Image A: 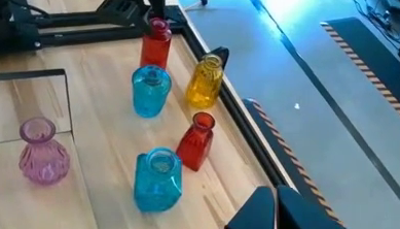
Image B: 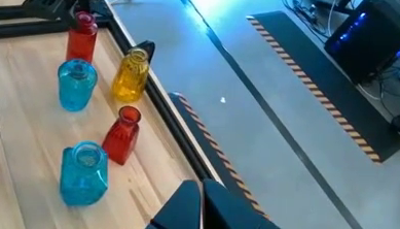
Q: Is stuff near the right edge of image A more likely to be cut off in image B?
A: no
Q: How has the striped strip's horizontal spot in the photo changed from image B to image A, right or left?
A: right
